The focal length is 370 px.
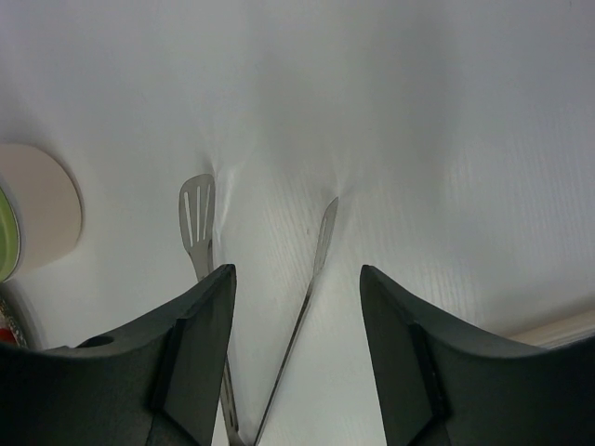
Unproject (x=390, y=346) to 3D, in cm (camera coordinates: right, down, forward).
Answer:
(2.5, 3.4, 10.2)

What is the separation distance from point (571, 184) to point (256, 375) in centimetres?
28.2

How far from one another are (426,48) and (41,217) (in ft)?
1.02

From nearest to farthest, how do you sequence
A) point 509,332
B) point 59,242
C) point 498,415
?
1. point 498,415
2. point 509,332
3. point 59,242

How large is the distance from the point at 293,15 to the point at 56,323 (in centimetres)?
38.0

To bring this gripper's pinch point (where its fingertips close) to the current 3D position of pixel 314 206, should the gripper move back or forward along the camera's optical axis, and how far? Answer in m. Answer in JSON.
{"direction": "forward", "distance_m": 0.122}

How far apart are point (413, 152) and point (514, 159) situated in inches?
2.44

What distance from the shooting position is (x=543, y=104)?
0.707ft

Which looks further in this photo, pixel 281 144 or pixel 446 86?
pixel 281 144

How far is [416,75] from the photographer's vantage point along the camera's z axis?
230 millimetres

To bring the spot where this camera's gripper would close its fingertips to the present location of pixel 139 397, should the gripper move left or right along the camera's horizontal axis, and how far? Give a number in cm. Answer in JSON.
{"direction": "left", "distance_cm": 2.7}

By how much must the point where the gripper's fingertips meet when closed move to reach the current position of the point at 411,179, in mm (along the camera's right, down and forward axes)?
(77, -51, 98)

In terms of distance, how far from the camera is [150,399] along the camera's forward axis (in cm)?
6.9

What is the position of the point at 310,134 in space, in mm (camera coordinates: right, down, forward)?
(7, -66, 258)

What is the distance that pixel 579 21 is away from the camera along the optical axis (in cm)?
20.1

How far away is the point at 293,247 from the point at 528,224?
16.3 centimetres

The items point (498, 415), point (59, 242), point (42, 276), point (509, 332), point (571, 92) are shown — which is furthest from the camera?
point (42, 276)

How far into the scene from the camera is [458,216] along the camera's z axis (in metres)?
0.24

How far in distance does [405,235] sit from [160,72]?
0.22 metres

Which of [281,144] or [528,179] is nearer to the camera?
[528,179]

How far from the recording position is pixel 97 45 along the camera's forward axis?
0.936 ft

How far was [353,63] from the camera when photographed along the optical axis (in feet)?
0.78

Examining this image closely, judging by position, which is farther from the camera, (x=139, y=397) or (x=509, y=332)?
(x=509, y=332)

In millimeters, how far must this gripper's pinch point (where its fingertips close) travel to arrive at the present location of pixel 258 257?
149

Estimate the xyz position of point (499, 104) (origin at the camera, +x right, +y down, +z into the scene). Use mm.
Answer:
(122, -75, 222)

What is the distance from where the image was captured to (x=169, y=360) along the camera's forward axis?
0.254 ft

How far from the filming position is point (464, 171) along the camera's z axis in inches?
9.33
